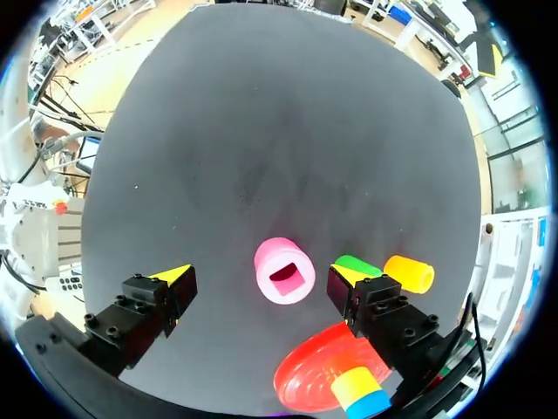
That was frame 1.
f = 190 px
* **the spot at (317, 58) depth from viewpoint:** 17 cm.
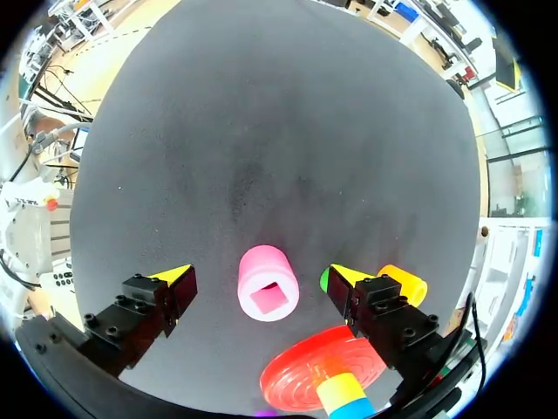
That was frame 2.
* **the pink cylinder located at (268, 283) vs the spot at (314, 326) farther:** The spot at (314, 326).
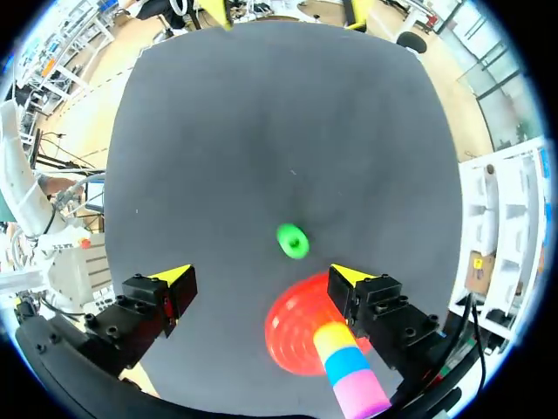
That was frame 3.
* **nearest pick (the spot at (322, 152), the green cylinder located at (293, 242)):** The green cylinder located at (293, 242).
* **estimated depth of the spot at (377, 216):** 20 cm.
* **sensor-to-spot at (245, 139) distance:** 22 cm.
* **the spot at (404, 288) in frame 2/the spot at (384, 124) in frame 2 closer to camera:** The spot at (404, 288) in frame 2.
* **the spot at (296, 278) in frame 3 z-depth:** 20 cm.
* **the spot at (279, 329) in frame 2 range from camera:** 14 cm.
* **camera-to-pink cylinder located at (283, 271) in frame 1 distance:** 10 cm.
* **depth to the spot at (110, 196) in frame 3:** 22 cm.
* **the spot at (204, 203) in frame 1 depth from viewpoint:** 15 cm.
